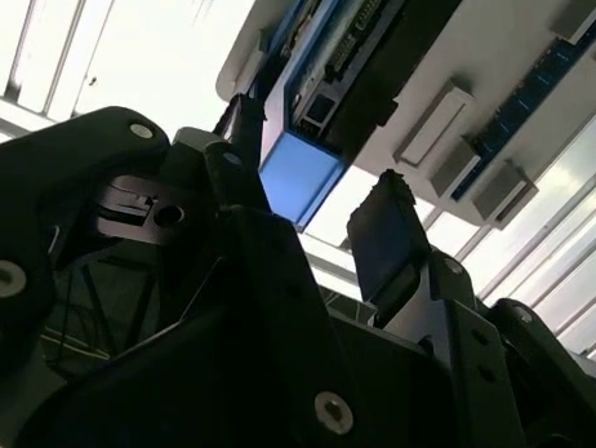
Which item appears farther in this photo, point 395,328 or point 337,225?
point 337,225

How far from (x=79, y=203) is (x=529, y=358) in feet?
0.308

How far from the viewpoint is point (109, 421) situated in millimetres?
60

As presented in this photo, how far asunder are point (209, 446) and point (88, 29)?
0.925 feet

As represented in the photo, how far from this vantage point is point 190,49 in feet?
0.956

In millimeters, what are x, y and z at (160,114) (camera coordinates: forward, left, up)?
(314, 86, 68)

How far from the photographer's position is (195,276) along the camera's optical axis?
0.318 feet

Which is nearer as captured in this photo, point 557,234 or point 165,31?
point 165,31

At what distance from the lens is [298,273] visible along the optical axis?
0.085m

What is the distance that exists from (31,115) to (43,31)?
54 mm

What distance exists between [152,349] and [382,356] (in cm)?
3.9

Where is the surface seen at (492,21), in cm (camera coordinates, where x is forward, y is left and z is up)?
(27.9, -10.7, 11.2)

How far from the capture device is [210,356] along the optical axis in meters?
0.074

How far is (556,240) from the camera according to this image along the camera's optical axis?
1.243 feet

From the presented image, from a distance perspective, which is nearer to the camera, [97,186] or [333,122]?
[97,186]

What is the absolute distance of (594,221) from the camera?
370 mm

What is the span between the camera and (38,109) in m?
0.308

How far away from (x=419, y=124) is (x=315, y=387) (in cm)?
26.5

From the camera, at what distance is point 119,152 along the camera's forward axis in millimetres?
92

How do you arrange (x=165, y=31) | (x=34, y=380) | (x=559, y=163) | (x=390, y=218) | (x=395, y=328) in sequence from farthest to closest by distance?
(x=559, y=163) > (x=165, y=31) > (x=390, y=218) > (x=395, y=328) > (x=34, y=380)

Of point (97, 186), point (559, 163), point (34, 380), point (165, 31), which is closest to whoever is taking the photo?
point (34, 380)

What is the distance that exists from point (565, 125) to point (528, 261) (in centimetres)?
11.3

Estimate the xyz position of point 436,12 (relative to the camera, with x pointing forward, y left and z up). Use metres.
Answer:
(0.134, -0.037, 0.056)
